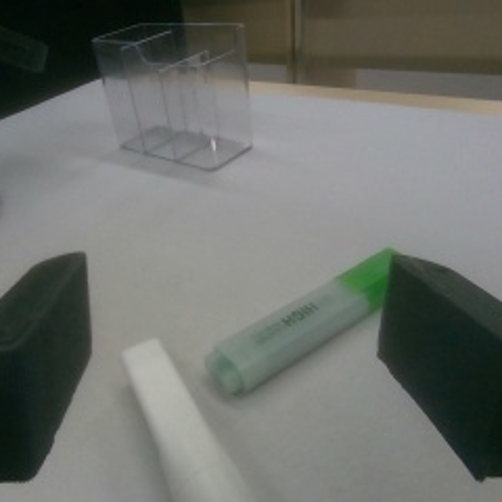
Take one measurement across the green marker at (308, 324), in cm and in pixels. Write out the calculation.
Actual size ≈ 2.2 cm
Opposite edges: (296, 302), (320, 343)
Size in pixels = √((320 − 296)² + (343 − 302)²) = 48 px
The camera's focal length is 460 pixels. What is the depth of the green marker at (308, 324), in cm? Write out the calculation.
Depth = focal length × actual size / size in pixels = 460 × 2.2 / 48 = 21.1 cm
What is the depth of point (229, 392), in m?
0.195
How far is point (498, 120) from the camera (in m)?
0.382
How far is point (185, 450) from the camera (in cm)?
15.6
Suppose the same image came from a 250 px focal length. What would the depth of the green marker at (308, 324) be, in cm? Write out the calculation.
Depth = focal length × actual size / size in pixels = 250 × 2.2 / 48 = 11.5 cm
